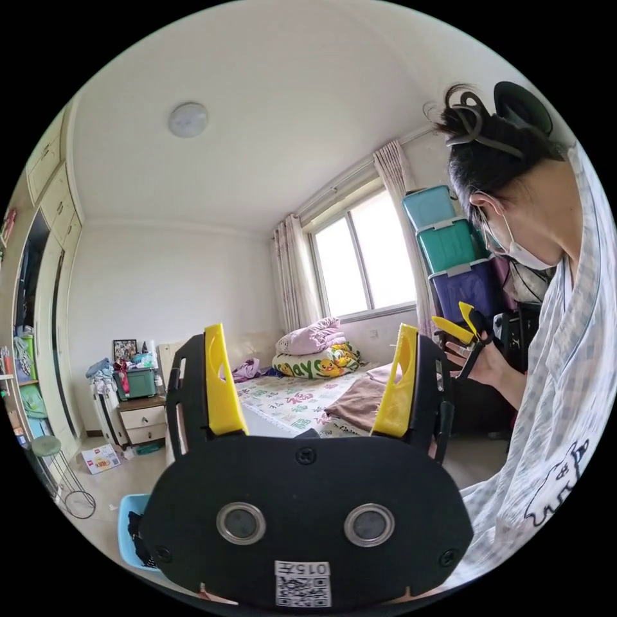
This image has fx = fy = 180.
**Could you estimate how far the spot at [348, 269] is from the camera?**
2.80 m

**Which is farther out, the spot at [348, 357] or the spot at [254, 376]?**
the spot at [254, 376]

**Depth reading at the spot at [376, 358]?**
2.30 m

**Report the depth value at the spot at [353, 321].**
2.54 m

